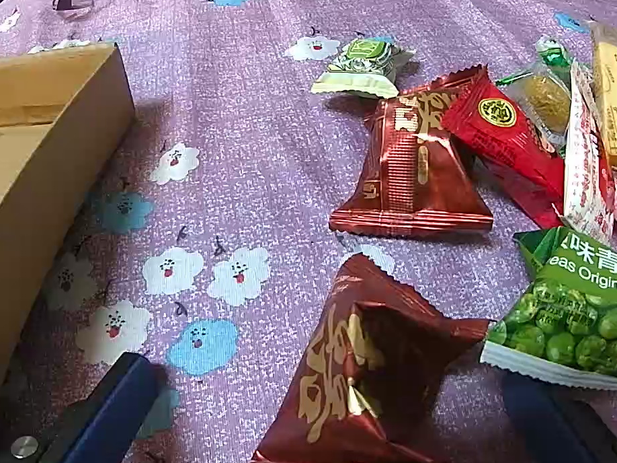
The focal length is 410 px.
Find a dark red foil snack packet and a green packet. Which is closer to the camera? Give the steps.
Dark red foil snack packet: at (416, 191), depth ≈ 12.9 cm
Green packet: at (572, 330), depth ≈ 8.7 cm
Comparison: 8.7 < 12.9
Answer: green packet
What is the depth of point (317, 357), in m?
0.098
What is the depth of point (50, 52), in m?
0.138
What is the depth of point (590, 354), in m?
0.086
